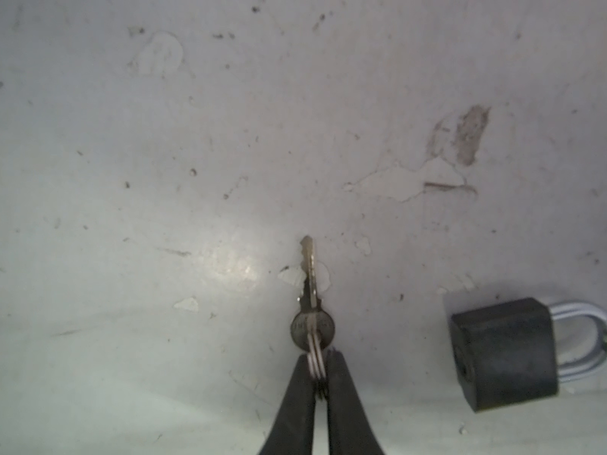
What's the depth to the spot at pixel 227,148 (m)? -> 0.087 metres
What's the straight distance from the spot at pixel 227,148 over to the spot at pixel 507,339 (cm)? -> 10.8 centimetres
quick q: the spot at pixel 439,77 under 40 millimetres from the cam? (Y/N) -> N
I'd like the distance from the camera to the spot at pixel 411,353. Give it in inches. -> 3.7 inches
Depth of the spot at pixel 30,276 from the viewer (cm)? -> 10.3 centimetres
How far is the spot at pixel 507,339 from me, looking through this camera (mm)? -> 78 millimetres
